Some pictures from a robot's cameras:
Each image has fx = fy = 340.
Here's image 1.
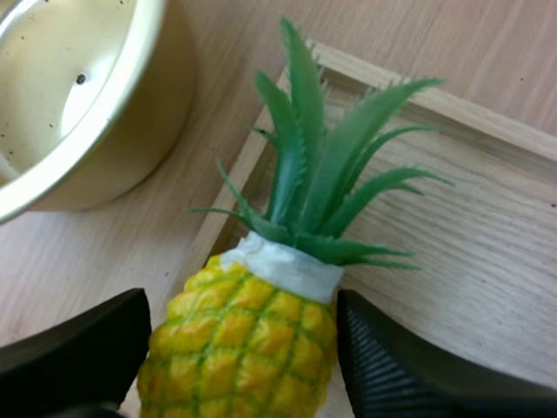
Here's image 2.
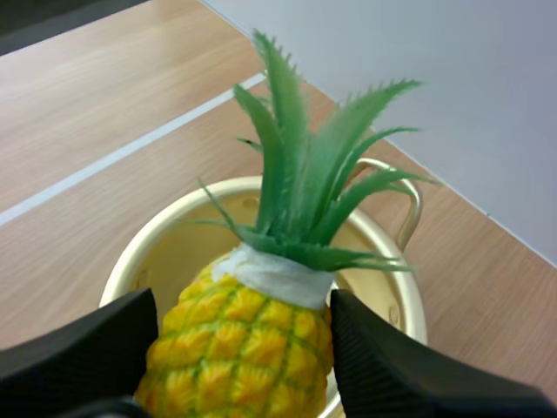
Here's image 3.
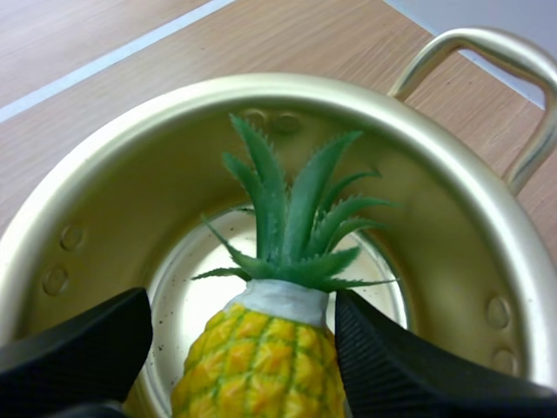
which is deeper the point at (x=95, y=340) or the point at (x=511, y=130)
The point at (x=511, y=130)
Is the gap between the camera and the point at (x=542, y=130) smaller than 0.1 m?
No
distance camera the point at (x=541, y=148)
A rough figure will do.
Roughly 0.18 m
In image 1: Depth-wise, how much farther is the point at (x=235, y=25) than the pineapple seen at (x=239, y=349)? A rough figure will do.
Roughly 0.08 m
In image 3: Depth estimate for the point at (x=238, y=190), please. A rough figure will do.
Roughly 0.17 m
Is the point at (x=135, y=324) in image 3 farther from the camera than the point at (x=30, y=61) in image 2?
No
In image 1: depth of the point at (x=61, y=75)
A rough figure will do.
Roughly 0.18 m
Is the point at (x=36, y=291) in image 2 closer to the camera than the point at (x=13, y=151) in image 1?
No
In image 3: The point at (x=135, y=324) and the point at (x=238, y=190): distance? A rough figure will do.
Roughly 0.09 m
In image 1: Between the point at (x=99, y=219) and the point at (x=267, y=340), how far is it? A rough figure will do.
Roughly 0.13 m
